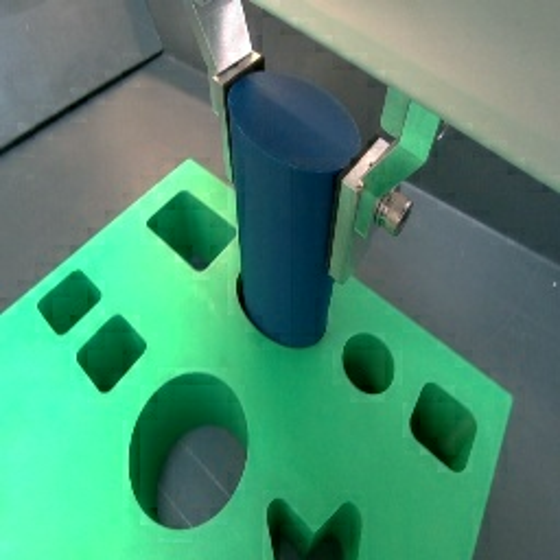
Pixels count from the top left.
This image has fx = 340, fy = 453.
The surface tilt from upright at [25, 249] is 90 degrees.
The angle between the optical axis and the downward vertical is 39 degrees.
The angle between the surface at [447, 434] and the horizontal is 76 degrees.
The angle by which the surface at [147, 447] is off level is 89 degrees.
